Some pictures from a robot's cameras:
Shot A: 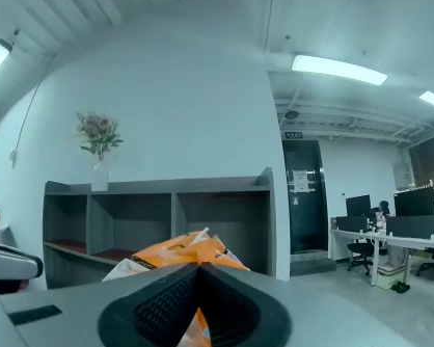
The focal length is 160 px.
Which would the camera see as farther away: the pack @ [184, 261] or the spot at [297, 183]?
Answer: the spot at [297, 183]
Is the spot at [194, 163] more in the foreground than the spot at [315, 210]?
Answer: Yes
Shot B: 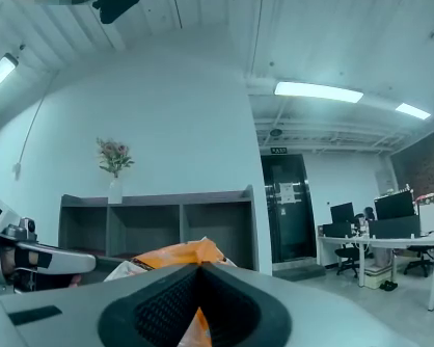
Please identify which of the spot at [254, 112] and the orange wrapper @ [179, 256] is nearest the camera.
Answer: The orange wrapper @ [179, 256] is closer.
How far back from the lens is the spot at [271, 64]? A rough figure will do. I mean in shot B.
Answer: Depth: 166 centimetres.
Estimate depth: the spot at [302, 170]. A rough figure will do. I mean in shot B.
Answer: 349 centimetres, roughly.
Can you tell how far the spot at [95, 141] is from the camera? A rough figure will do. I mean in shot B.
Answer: The camera is 80 centimetres from the spot at [95, 141].
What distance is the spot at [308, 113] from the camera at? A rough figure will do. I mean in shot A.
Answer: Roughly 241 centimetres from the viewpoint.
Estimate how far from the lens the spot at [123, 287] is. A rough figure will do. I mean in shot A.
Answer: The spot at [123, 287] sits about 6 centimetres away.
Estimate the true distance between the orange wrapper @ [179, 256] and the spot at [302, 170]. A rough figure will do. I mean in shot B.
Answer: Best guess: 396 centimetres.
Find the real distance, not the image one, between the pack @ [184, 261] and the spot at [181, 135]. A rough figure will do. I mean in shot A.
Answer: Approximately 54 centimetres.
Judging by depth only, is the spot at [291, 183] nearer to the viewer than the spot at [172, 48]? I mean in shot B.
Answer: No
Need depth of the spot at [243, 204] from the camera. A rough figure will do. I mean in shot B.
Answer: About 59 centimetres from the camera.
